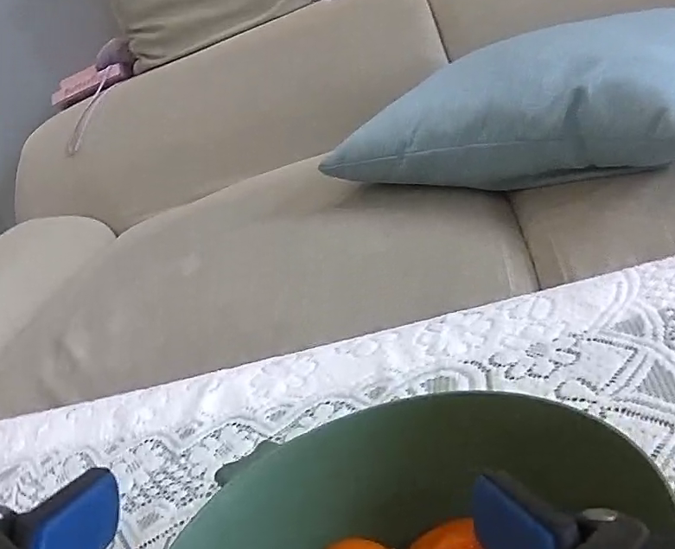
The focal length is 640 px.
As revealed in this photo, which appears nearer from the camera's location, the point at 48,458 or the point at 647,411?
the point at 647,411

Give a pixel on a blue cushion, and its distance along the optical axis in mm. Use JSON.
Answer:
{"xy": [550, 105], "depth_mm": 596}

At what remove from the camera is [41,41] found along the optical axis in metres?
1.390

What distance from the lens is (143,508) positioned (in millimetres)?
404

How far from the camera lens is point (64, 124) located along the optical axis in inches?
51.80

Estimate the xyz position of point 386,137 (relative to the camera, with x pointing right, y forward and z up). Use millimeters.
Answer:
(56, 721, 154)

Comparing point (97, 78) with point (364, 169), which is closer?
point (364, 169)

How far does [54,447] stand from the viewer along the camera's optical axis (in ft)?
1.725

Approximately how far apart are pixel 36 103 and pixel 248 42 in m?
0.624

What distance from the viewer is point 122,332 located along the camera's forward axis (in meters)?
0.704

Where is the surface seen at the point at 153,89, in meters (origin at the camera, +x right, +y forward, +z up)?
(-0.371, 1.255, 0.383)

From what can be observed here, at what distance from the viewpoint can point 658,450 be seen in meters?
0.299

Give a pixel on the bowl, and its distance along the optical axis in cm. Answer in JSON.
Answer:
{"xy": [447, 434], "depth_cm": 27.2}

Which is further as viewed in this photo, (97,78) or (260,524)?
(97,78)

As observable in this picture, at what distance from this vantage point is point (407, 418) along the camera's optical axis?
277 millimetres

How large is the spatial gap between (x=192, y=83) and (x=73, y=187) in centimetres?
34.4

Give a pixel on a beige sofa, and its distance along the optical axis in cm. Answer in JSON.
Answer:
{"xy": [274, 226], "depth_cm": 79.5}

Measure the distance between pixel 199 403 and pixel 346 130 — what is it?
767mm

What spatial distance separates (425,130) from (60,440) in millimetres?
486

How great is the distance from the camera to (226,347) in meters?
0.596
